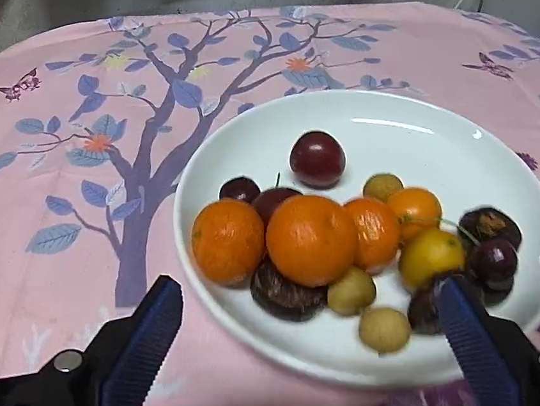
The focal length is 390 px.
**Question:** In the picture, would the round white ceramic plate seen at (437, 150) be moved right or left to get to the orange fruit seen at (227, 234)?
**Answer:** Left

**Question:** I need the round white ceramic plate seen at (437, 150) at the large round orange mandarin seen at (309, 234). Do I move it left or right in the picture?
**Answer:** Left

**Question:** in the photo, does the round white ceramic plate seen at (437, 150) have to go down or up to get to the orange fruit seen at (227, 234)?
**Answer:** Down

